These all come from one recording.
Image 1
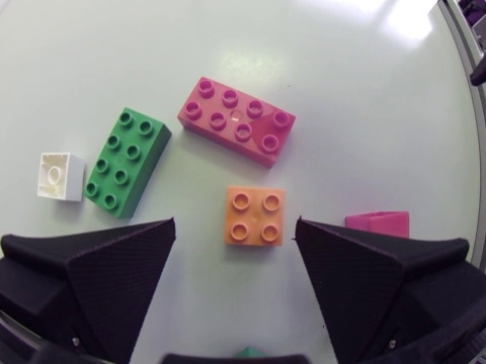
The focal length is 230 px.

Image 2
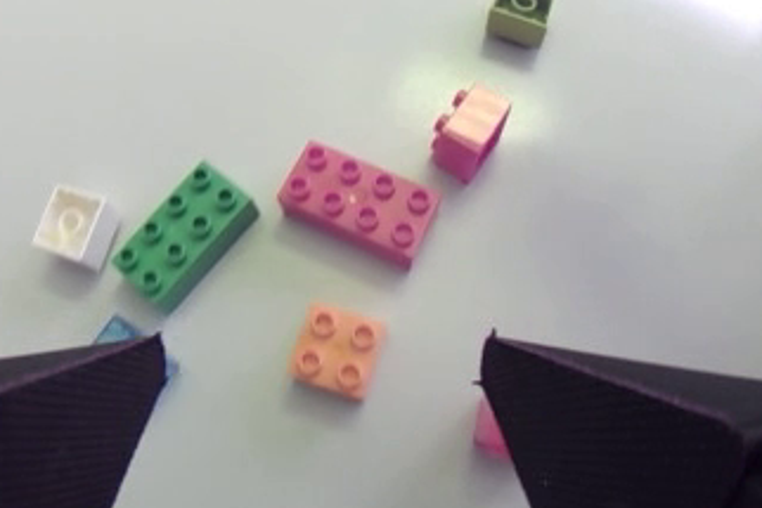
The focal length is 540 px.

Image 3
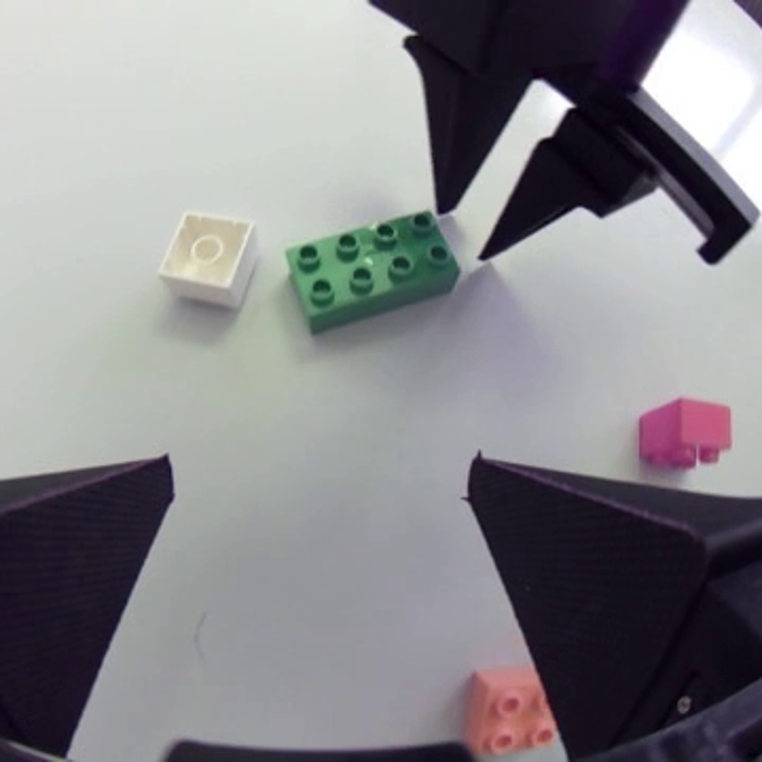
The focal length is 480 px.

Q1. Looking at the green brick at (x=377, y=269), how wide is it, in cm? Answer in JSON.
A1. {"result_cm": 3.5}

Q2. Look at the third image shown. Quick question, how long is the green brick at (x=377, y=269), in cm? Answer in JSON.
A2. {"result_cm": 6.2}

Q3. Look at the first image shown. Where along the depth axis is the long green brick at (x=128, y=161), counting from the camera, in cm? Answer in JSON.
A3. {"result_cm": 12.5}

